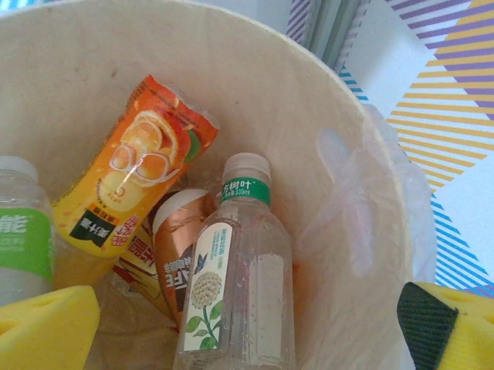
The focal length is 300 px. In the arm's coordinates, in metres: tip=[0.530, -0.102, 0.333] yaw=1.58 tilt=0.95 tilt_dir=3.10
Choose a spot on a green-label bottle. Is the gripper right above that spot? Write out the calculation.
Green-label bottle: at (19, 231)
Where the gripper would land: (238, 319)
Offset right in the picture ≈ -0.110 m
Offset up in the picture ≈ 0.038 m
Picture right, in the arm's axes = (cos(yaw), sin(yaw)) = (cos(1.58), sin(1.58)) = (-0.009, 1.000)
Picture up, in the arm's axes = (-sin(yaw), cos(yaw)) = (-1.000, -0.009)
Move = offset right * picture right + offset up * picture up = -0.110 * (-0.009, 1.000) + 0.038 * (-1.000, -0.009) = (-0.037, -0.110) m
New position = tip + move = (0.530, -0.102) + (-0.037, -0.110) = (0.493, -0.212) m
Distance to move = sqrt((-0.037)^2 + (-0.110)^2) = 0.116 m
Lined up (within 0.02 m)? 0.116 >= 0.02, so no
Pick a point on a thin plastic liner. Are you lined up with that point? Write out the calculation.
Thin plastic liner: at (363, 193)
Where the gripper would land: (238, 319)
Offset right in the picture ≈ 0.060 m
Offset up in the picture ≈ 0.055 m
Picture right, in the arm's axes = (cos(yaw), sin(yaw)) = (cos(1.58), sin(1.58)) = (-0.009, 1.000)
Picture up, in the arm's axes = (-sin(yaw), cos(yaw)) = (-1.000, -0.009)
Move = offset right * picture right + offset up * picture up = 0.060 * (-0.009, 1.000) + 0.055 * (-1.000, -0.009) = (-0.056, 0.060) m
New position = tip + move = (0.530, -0.102) + (-0.056, 0.060) = (0.474, -0.042) m
Distance to move = sqrt((-0.056)^2 + 0.060^2) = 0.082 m
Lined up (within 0.02 m)? 0.082 >= 0.02, so no
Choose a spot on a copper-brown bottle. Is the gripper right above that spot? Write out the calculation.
Copper-brown bottle: at (181, 247)
Where the gripper would land: (238, 319)
Offset right in the picture ≈ -0.040 m
Offset up in the picture ≈ 0.050 m
Picture right, in the arm's axes = (cos(yaw), sin(yaw)) = (cos(1.58), sin(1.58)) = (-0.009, 1.000)
Picture up, in the arm's axes = (-sin(yaw), cos(yaw)) = (-1.000, -0.009)
Move = offset right * picture right + offset up * picture up = -0.040 * (-0.009, 1.000) + 0.050 * (-1.000, -0.009) = (-0.050, -0.040) m
New position = tip + move = (0.530, -0.102) + (-0.050, -0.040) = (0.480, -0.142) m
Distance to move = sqrt((-0.050)^2 + (-0.040)^2) = 0.064 m
Lined up (within 0.02 m)? 0.064 >= 0.02, so no
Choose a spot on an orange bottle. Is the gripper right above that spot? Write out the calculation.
Orange bottle: at (123, 193)
Where the gripper would land: (238, 319)
Offset right in the picture ≈ -0.077 m
Offset up in the picture ≈ 0.080 m
Picture right, in the arm's axes = (cos(yaw), sin(yaw)) = (cos(1.58), sin(1.58)) = (-0.009, 1.000)
Picture up, in the arm's axes = (-sin(yaw), cos(yaw)) = (-1.000, -0.009)
Move = offset right * picture right + offset up * picture up = -0.077 * (-0.009, 1.000) + 0.080 * (-1.000, -0.009) = (-0.079, -0.078) m
New position = tip + move = (0.530, -0.102) + (-0.079, -0.078) = (0.451, -0.180) m
Distance to move = sqrt((-0.079)^2 + (-0.078)^2) = 0.111 m
Lined up (within 0.02 m)? 0.111 >= 0.02, so no
